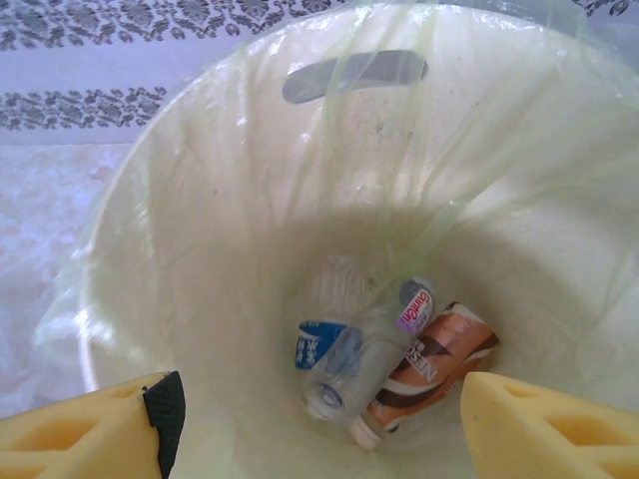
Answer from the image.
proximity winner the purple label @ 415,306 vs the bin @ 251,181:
The bin
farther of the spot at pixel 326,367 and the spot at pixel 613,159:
The spot at pixel 326,367
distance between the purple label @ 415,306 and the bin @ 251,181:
215 millimetres
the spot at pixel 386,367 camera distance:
376 millimetres
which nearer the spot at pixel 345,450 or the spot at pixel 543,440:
The spot at pixel 543,440
